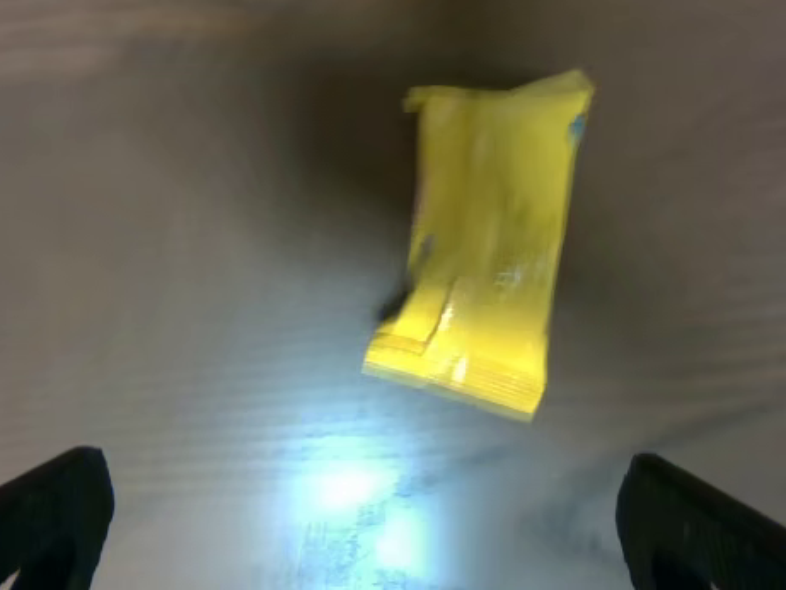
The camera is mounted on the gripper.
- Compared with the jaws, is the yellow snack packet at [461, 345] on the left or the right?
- Right.
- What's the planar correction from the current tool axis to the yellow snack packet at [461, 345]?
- 3.5 centimetres to the right / 2.9 centimetres down.
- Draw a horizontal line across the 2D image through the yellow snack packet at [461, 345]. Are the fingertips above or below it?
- Below.
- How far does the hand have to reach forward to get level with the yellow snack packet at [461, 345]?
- 8.9 centimetres.
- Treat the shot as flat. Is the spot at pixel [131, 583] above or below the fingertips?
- Below.
